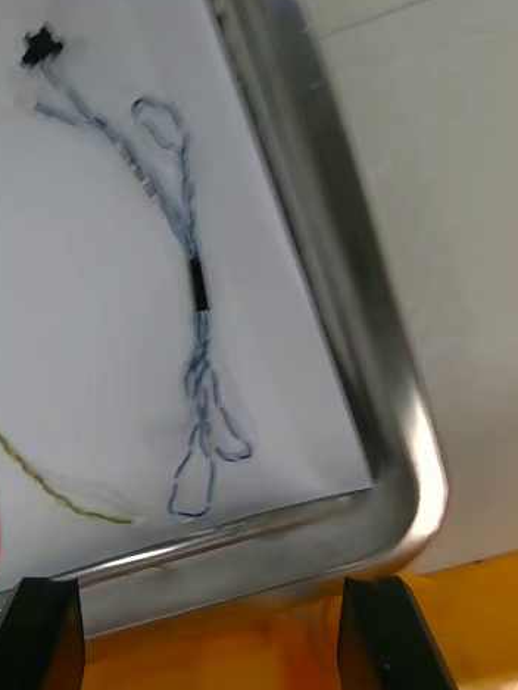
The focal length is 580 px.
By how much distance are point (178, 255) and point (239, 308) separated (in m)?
0.029

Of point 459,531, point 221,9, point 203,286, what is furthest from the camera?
point 459,531

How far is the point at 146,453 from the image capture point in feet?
0.750

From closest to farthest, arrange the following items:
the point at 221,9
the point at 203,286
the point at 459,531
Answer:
the point at 221,9
the point at 203,286
the point at 459,531

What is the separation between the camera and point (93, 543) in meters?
0.241

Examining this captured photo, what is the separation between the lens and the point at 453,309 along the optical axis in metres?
0.219

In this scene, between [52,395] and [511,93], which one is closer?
[511,93]

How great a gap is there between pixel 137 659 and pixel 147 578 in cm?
4.7

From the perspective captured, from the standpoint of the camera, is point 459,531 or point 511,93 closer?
point 511,93

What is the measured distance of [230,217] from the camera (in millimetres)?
202

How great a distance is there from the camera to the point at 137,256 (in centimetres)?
20.4

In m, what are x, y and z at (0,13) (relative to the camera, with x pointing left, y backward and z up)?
(0.084, -0.177, 0.108)

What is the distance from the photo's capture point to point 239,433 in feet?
0.747

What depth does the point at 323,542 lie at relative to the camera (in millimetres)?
225

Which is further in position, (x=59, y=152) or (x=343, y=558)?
(x=343, y=558)

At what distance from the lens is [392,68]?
0.191m

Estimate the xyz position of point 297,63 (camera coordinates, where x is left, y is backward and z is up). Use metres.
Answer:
(-0.011, -0.161, 0.080)

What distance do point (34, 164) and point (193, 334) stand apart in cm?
8.2

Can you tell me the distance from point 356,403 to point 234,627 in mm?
105

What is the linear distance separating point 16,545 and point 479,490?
0.191m

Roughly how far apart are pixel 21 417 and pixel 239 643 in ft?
0.420

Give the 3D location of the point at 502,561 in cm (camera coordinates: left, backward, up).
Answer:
(-10.0, -25.3, -8.9)

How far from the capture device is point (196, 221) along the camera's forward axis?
201 millimetres
